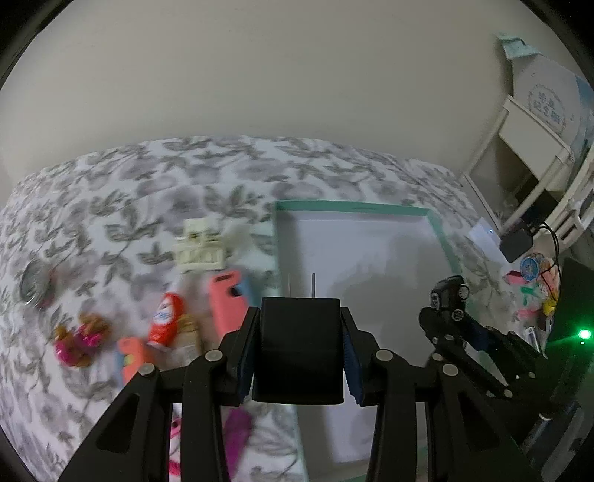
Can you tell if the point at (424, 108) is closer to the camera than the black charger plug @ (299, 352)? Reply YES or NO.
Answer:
NO
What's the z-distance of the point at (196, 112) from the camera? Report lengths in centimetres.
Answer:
It's about 33.4 centimetres away.
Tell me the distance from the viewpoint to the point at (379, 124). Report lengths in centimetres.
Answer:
Depth: 38.7 centimetres.
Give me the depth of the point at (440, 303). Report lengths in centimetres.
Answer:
About 16.2 centimetres.
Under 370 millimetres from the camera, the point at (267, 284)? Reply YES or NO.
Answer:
YES
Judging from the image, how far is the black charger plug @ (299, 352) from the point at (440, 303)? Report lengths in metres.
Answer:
Roughly 0.139 metres in a straight line.
